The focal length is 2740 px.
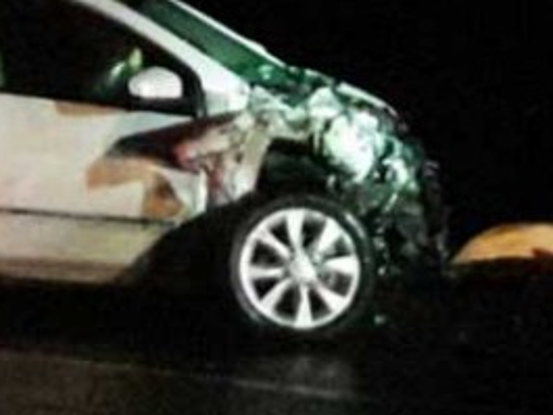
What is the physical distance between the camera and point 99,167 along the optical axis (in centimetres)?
1085

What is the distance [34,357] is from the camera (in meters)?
10.1

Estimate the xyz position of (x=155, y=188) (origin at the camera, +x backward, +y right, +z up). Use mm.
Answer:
(-10829, -479, 74)

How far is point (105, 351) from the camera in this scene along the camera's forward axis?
34.0 ft

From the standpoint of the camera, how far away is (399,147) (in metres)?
11.4

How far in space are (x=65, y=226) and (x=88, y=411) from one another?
1811mm

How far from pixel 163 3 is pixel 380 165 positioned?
1154 mm

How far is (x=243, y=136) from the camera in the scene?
1091 cm

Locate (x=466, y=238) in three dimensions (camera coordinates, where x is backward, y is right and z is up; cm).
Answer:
(-1371, 95, -16)

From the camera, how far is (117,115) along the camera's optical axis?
1087cm

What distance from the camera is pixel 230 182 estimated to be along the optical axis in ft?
35.7

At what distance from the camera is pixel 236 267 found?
1071 centimetres

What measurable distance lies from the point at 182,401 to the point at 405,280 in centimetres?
247

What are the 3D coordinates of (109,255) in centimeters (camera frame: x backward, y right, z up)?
(-1091, -67, -19)

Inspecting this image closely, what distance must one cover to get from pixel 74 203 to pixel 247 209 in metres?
0.69

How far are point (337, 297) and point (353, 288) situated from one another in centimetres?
7

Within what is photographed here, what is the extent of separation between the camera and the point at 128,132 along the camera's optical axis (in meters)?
10.9
